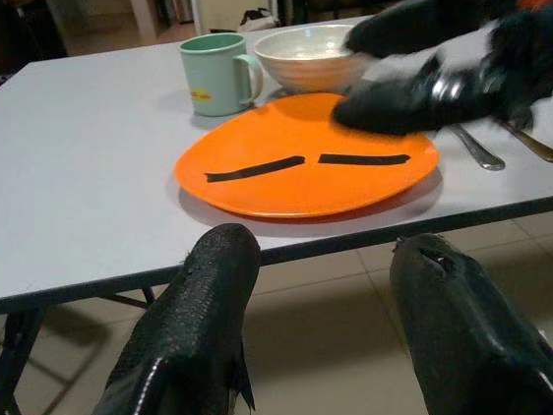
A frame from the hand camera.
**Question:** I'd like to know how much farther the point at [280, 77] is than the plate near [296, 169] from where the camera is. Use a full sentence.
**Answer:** From the viewpoint, the point at [280, 77] is farther than the plate near [296, 169] by approximately 4.4 inches.

